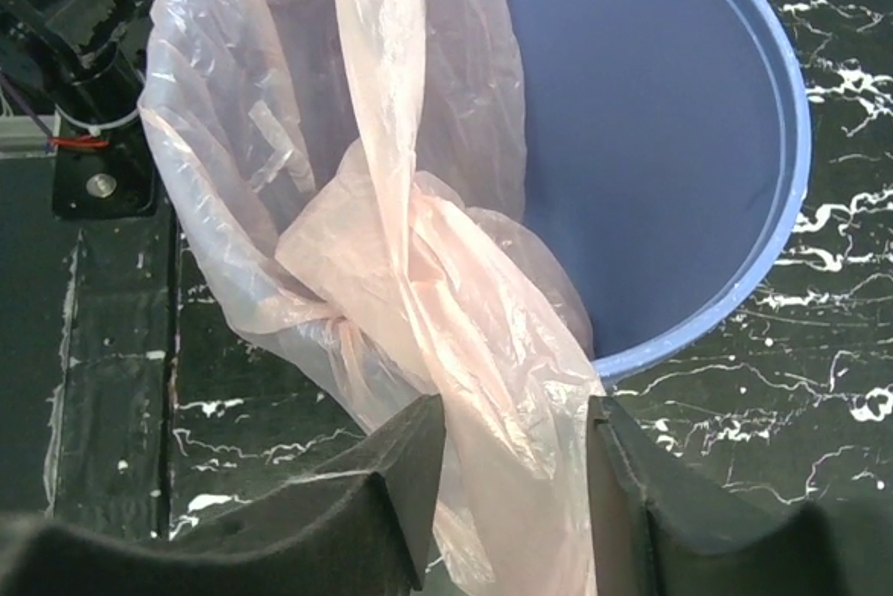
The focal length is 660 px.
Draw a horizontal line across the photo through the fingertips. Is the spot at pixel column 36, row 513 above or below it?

below

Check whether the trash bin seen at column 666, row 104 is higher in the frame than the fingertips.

yes

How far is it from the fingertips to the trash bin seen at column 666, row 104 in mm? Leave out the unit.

243

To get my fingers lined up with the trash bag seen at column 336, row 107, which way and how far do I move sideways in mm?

90 to the left

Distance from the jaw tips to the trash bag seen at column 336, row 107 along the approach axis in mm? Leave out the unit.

203

